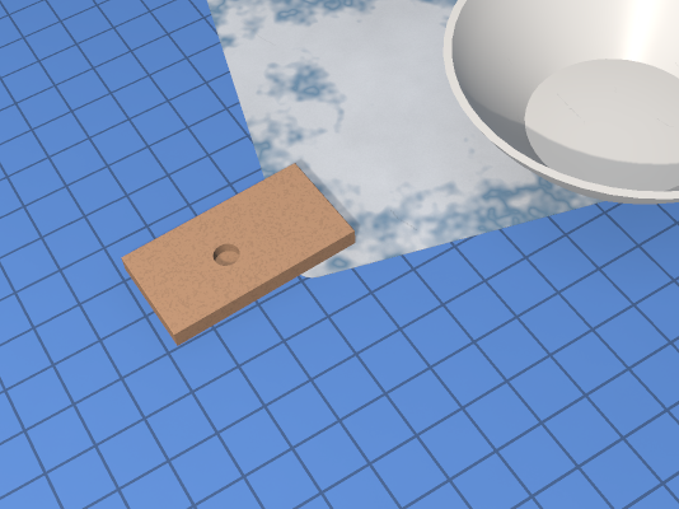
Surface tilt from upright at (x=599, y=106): 90°
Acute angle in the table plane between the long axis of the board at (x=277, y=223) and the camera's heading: 60°
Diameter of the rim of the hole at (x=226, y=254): 1.2 cm
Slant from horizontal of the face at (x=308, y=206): 0°
